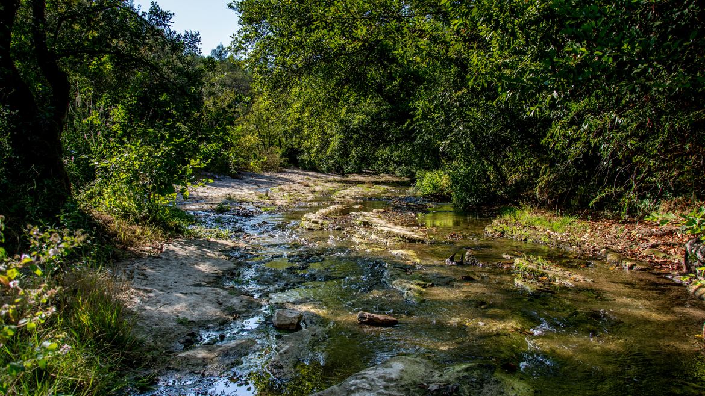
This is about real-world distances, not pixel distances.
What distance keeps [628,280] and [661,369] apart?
3631 millimetres

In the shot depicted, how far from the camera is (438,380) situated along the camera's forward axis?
130 inches

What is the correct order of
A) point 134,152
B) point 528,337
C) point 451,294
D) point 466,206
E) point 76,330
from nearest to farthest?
point 76,330
point 528,337
point 451,294
point 134,152
point 466,206

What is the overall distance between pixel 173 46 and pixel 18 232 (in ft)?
15.4

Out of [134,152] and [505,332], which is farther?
[134,152]

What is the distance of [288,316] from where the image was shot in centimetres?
478

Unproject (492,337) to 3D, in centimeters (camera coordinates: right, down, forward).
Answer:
(177, 177, 450)

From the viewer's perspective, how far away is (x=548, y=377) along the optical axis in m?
3.63

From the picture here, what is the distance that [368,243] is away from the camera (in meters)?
9.98

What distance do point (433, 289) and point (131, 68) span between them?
26.3 ft

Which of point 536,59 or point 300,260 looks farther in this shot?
point 300,260

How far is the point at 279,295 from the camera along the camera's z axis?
6.02 meters

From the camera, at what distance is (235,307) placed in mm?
5301

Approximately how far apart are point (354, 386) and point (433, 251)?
21.0 feet

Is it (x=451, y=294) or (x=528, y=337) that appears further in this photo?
(x=451, y=294)

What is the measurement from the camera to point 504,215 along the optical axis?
13.4 meters

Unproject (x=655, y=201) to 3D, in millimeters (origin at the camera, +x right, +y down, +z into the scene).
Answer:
(8174, 106, 9586)

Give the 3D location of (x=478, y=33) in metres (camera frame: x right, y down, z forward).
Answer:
(2.99, -3.92, 8.46)

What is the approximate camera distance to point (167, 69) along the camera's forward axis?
7.99 meters

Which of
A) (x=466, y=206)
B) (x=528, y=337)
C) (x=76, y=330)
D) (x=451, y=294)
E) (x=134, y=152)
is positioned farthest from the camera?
(x=466, y=206)

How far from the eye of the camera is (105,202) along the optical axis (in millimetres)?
7418

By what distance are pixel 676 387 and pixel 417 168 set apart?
2147 cm

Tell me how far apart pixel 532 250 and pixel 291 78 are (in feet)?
30.4
